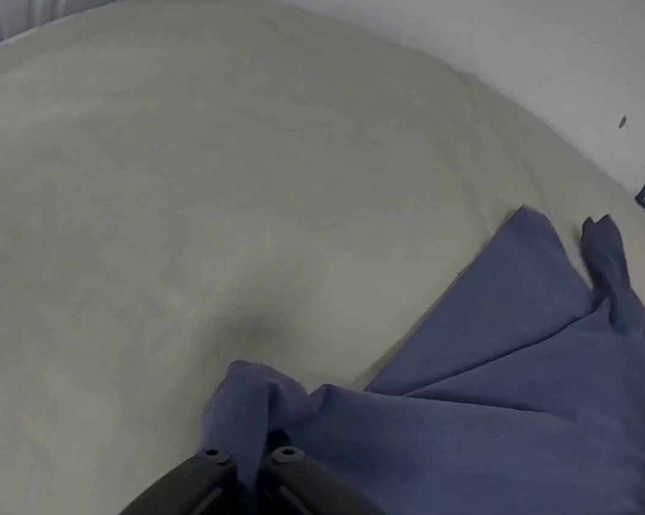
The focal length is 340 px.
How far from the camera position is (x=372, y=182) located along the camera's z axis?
30.9cm

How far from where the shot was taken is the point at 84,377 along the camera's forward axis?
136 millimetres

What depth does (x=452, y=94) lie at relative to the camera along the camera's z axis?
24.11 inches

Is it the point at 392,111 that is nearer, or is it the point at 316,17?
the point at 392,111

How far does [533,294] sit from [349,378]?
8.30 inches

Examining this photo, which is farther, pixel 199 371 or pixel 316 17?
pixel 316 17

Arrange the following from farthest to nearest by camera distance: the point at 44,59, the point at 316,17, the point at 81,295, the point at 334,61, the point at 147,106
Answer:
the point at 316,17, the point at 334,61, the point at 44,59, the point at 147,106, the point at 81,295

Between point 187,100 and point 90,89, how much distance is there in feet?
0.383

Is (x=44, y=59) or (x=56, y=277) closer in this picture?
(x=56, y=277)

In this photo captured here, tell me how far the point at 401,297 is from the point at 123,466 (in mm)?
196

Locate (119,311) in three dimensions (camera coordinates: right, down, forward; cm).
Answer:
(-11.0, 2.9, 16.4)

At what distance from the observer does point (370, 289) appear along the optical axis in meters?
0.231

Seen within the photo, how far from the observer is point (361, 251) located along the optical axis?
0.822 ft

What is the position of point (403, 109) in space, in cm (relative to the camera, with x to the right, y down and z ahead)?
(11.9, -20.4, 45.4)

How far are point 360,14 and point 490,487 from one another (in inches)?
44.04

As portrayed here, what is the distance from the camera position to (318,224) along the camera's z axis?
9.99 inches

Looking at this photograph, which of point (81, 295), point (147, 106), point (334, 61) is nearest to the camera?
point (81, 295)

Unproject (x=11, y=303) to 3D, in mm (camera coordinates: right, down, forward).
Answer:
(-177, 24, 142)

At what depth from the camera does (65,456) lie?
0.360 ft

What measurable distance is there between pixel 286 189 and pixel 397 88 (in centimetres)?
35.8

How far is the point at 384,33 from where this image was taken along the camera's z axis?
90.7 centimetres

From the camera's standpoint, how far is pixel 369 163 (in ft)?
1.074

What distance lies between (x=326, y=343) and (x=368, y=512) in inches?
5.28
